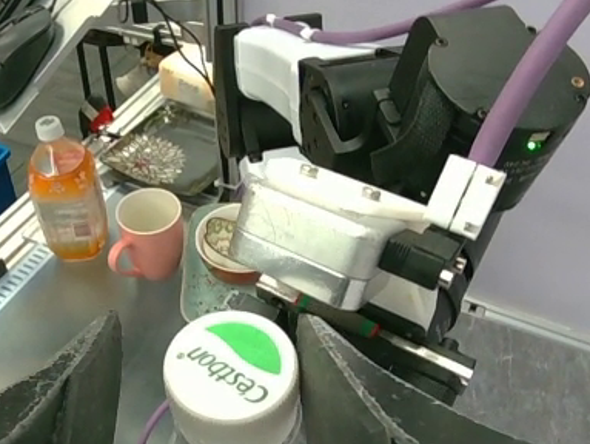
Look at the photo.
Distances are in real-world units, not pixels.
> Next, the distance between the point at (x=85, y=355) and the point at (x=516, y=433).
Somewhere around 65.5 centimeters.
> Which of the point at (x=85, y=355) and the point at (x=177, y=363) is at the front, depth-wise?
the point at (x=85, y=355)
> I'd like the distance from the camera to the point at (x=376, y=88).
31.2 centimeters from the camera.
> Is the point at (x=558, y=202) farther from the camera than the point at (x=204, y=124), or is it the other way around?
The point at (x=204, y=124) is the more distant one.
> Depth estimate for the point at (x=130, y=295), please.
Somewhere near 76.8 centimeters.
> The point at (x=516, y=433) is how far from the camera?
66.8 centimeters from the camera.
> Measure the straight-line distance from the point at (x=558, y=202) to the point at (x=130, y=295).
Close to 52.5 centimeters.
